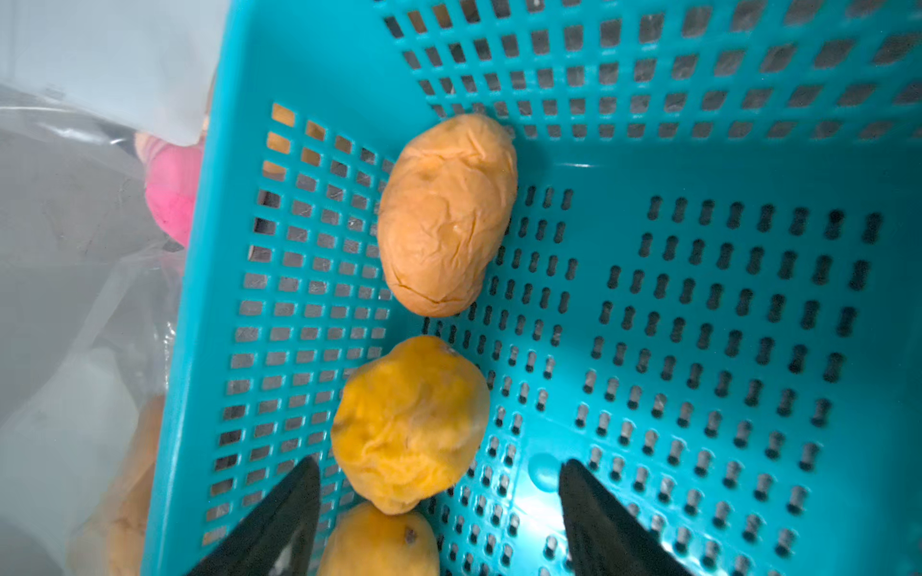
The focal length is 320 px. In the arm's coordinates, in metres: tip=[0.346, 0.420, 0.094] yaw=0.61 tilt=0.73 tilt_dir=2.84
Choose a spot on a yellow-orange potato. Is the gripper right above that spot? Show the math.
Yellow-orange potato: pixel (408, 423)
Going straight down, the gripper lands at: (518, 412)
Gap right in the picture ≈ -0.029 m
Gap up in the picture ≈ 0.004 m
Picture right, in the arm's axes = (cos(yaw), sin(yaw)) = (cos(0.61), sin(0.61)) = (0.820, 0.573)
Picture up, in the arm's axes = (-sin(yaw), cos(yaw)) = (-0.573, 0.820)
Move = gap right * picture right + gap up * picture up = -0.029 * (0.820, 0.573) + 0.004 * (-0.573, 0.820) = (-0.026, -0.013) m
Goal = tip + move = (0.346, 0.420) + (-0.026, -0.013) = (0.320, 0.407) m
Distance to move = sqrt((-0.026)^2 + (-0.013)^2) = 0.029 m
Lined up (within 0.02 m)? 0.029 >= 0.02, so no
